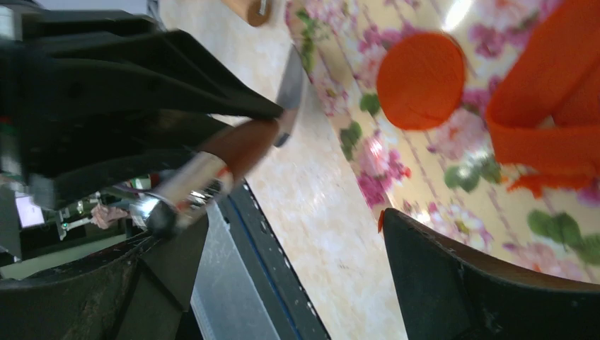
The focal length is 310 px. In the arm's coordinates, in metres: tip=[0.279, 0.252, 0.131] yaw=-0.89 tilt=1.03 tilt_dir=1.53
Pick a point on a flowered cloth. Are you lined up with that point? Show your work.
Flowered cloth: at (424, 177)
Going straight down, the gripper lands at: (418, 175)
Offset right in the picture ≈ 0.004 m
Offset up in the picture ≈ -0.001 m
Picture right, in the arm's axes = (cos(yaw), sin(yaw)) = (cos(-0.89), sin(-0.89)) = (0.629, -0.777)
Picture up, in the arm's axes = (-sin(yaw), cos(yaw)) = (0.777, 0.629)
Move = offset right · picture right + offset up · picture up = 0.004 · (0.629, -0.777) + (-0.001) · (0.777, 0.629) = (0.002, -0.004) m
Target = tip + move = (0.279, 0.252) + (0.002, -0.004) = (0.281, 0.248) m
Distance to move = √(0.002² + (-0.004)²) = 0.004 m
Lined up (within 0.02 m)? 0.004 < 0.02, so yes
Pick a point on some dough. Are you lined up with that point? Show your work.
Dough: at (543, 147)
Going straight down, the gripper lands at: (418, 175)
Offset right in the picture ≈ 0.072 m
Offset up in the picture ≈ 0.033 m
Picture right, in the arm's axes = (cos(yaw), sin(yaw)) = (cos(-0.89), sin(-0.89)) = (0.629, -0.777)
Picture up, in the arm's axes = (-sin(yaw), cos(yaw)) = (0.777, 0.629)
Move = offset right · picture right + offset up · picture up = 0.072 · (0.629, -0.777) + 0.033 · (0.777, 0.629) = (0.071, -0.035) m
Target = tip + move = (0.279, 0.252) + (0.071, -0.035) = (0.350, 0.217) m
Distance to move = √(0.071² + (-0.035)²) = 0.079 m
Lined up (within 0.02 m)? 0.079 ≥ 0.02, so no
